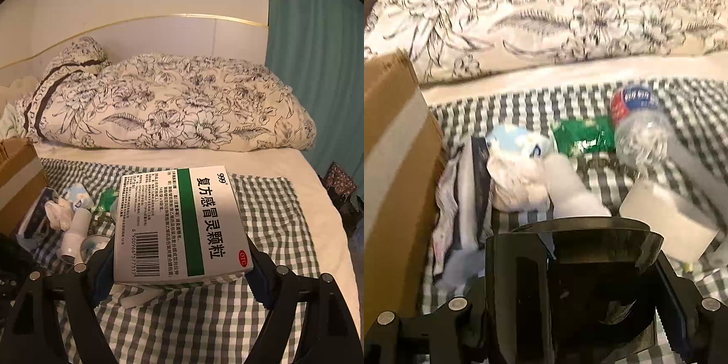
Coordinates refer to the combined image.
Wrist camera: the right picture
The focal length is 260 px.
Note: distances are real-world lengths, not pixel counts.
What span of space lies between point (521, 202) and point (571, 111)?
17.7 cm

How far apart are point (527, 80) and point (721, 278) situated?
392mm

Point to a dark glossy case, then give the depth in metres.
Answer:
[568, 300], 0.073 metres

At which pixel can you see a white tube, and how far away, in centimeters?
[577, 194], 21.3 centimeters

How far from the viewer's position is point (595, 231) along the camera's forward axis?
0.260ft

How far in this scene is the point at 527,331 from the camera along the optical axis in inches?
2.65

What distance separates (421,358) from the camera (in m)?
0.164

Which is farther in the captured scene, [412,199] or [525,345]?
[412,199]

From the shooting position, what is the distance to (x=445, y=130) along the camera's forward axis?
34.8 cm

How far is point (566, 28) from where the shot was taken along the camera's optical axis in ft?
1.245

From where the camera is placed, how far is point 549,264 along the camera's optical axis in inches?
2.92

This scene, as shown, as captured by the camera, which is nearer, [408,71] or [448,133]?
[408,71]

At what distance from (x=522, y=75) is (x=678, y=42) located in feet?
1.026

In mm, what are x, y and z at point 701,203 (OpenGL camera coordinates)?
(159, -22, -232)

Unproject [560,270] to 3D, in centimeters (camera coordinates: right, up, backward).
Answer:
(0.4, -2.7, -7.5)

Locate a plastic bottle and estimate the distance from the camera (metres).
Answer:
(640, 131), 0.242 metres

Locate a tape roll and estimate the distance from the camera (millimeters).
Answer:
(669, 226), 157 millimeters

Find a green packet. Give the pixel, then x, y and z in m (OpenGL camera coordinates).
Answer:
(583, 135), at (0.041, 0.051, -0.286)

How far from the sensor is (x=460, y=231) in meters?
0.164

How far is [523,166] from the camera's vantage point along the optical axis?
0.710ft

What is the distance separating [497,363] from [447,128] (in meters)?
0.338

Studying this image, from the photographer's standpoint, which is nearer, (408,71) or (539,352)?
(539,352)

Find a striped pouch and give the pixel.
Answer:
[463,211]
